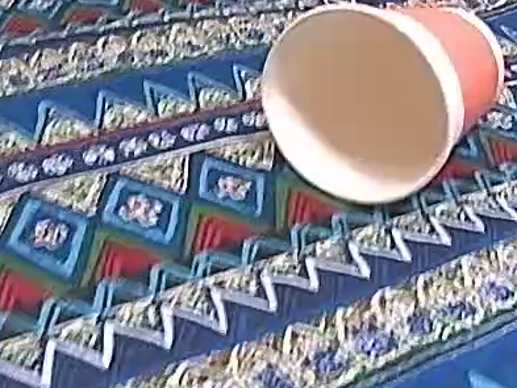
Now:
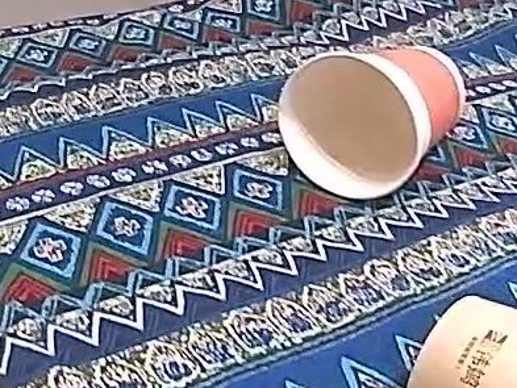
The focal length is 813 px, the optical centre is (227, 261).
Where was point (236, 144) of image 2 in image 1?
[207, 126]
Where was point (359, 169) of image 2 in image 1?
[369, 161]
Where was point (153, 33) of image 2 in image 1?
out of view
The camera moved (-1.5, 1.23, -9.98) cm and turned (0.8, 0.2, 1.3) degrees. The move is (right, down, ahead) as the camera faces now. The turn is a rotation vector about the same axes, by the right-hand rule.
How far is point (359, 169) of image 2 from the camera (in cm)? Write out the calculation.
In image 1: (369, 161)
Lens distortion: small
Corrected for the turn = (369, 161) rotated by (-0.8, -0.2, -1.3) degrees = (364, 169)
Shift in x = 364 − 359 = 5 px, too small to triangulate
Depth by eye ≈ 40.3 cm
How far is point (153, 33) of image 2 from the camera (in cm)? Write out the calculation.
In image 1: out of view, so can't triangulate
Depth by eye ≈ 55.8 cm
